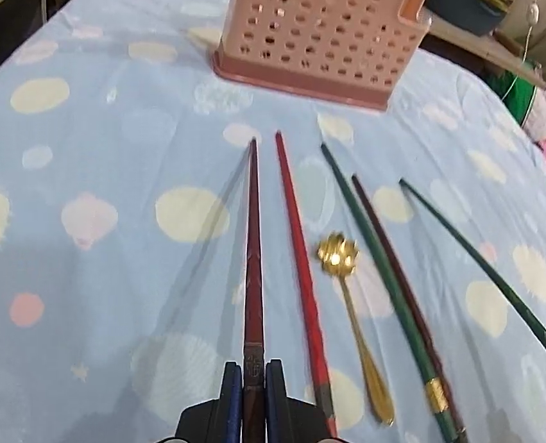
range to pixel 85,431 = 14.4cm
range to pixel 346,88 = 37.2cm
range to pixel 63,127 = 25.9cm
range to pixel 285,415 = 8.6cm
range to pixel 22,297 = 17.4cm
